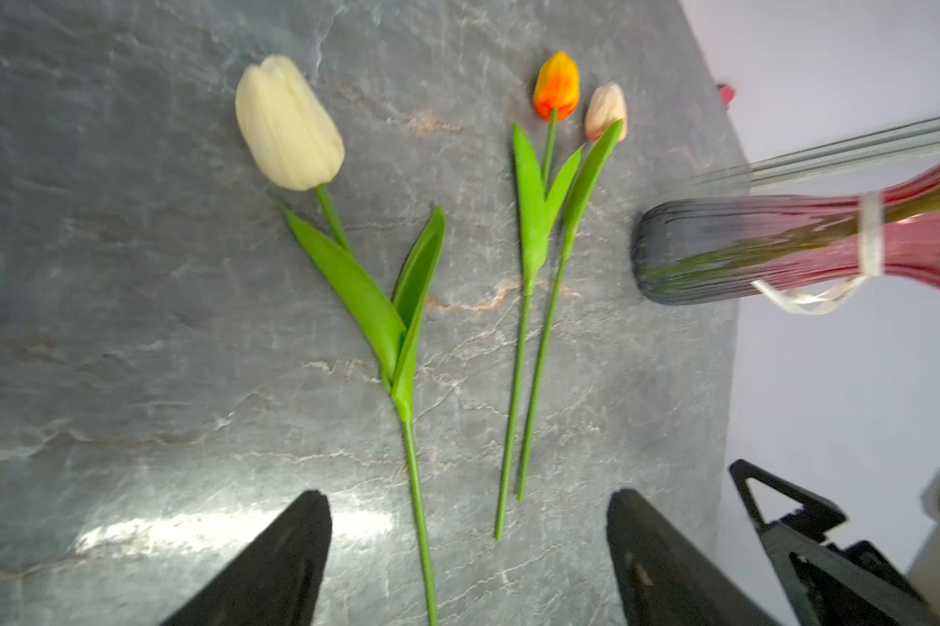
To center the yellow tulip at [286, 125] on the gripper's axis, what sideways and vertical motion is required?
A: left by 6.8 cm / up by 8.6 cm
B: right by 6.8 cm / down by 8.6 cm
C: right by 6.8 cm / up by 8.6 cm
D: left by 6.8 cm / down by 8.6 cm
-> A
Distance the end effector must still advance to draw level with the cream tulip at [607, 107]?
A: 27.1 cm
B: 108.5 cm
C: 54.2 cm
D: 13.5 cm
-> A
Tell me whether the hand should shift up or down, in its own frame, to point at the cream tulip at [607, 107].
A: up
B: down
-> A
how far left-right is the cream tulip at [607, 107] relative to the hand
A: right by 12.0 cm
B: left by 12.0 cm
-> A
